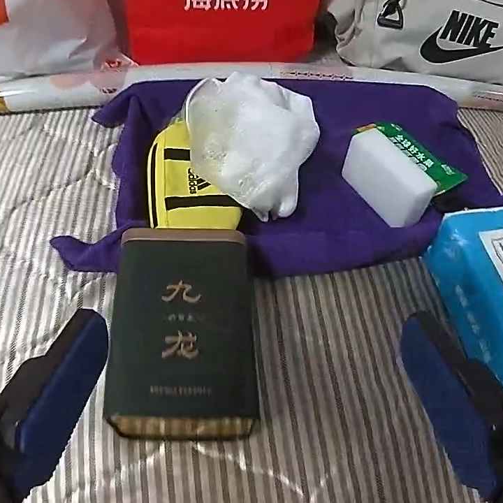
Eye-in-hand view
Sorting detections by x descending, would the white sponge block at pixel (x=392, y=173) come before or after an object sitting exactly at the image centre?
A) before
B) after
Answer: A)
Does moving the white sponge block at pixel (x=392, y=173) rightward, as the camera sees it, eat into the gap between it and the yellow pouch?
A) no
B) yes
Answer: A)
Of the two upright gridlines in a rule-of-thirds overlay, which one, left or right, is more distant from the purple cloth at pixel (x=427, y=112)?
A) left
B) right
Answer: A)
